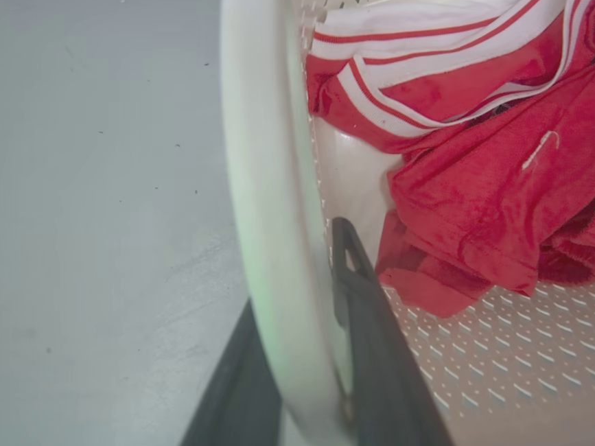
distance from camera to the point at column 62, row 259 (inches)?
It's 10.6 inches away.
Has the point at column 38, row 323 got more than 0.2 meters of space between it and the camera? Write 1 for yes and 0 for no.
1
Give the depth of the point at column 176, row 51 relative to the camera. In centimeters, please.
Looks like 23.5 centimeters.
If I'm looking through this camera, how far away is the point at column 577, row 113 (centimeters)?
17.3 centimeters from the camera.
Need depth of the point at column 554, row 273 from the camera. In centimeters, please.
About 20.1 centimeters.
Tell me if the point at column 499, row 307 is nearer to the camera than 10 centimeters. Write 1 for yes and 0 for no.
0
